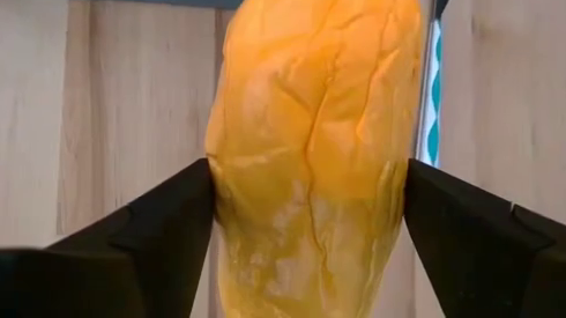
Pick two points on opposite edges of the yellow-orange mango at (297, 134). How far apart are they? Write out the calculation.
Actual span ≈ 5.0 cm
Opposite edges: (210, 123), (409, 149)
Apparent span = √((409 − 210)² + (149 − 123)²) = 201 px
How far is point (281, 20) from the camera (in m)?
0.086
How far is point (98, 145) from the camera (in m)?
0.232
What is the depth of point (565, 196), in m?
0.272
